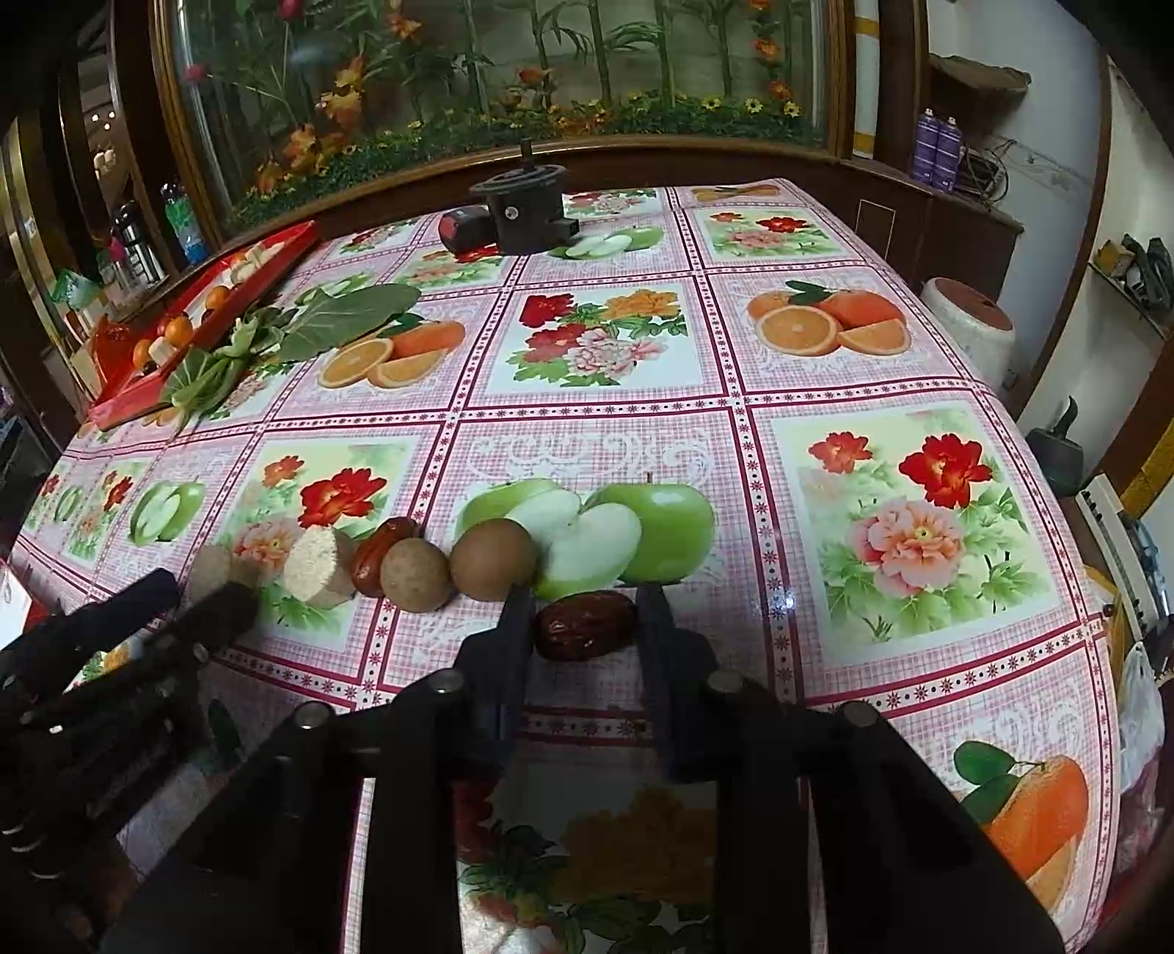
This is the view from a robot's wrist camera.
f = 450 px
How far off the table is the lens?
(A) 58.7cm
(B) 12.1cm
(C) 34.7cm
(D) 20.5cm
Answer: (B) 12.1cm
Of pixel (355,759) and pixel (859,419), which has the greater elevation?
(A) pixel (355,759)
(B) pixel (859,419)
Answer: (A) pixel (355,759)
